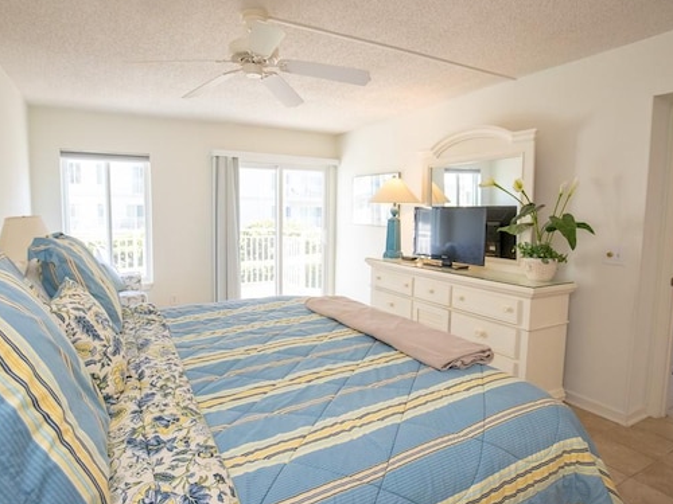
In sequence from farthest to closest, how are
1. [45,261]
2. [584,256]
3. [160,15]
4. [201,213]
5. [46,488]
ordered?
[201,213] → [584,256] → [160,15] → [45,261] → [46,488]

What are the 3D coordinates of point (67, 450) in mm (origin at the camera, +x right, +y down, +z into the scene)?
(-505, 374, 700)

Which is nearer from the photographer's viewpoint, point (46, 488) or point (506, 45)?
point (46, 488)

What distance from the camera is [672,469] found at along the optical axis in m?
2.27

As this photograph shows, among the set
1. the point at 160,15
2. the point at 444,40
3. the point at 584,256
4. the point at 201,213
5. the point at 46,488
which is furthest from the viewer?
the point at 201,213

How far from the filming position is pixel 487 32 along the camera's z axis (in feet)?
7.60

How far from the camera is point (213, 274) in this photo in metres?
4.55

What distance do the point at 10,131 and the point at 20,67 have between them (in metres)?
0.49

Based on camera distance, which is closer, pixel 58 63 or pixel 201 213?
pixel 58 63

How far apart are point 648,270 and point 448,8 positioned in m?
2.06

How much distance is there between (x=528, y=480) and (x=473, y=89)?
3091 millimetres

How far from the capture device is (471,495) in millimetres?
1060

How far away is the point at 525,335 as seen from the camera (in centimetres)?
268

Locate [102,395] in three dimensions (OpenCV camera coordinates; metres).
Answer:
(-0.70, 0.43, 1.13)

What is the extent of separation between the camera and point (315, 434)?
3.55 feet

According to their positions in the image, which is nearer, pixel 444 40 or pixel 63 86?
pixel 444 40

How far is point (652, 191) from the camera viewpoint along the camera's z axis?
2.63 meters

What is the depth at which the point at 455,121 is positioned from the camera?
3.69 m

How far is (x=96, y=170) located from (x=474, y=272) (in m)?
3.86

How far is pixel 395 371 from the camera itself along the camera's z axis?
1.53 metres

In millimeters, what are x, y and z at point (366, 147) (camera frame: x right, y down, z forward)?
(346, -1273, 4798)

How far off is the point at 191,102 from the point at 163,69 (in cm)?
92

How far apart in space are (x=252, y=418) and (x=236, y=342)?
65cm
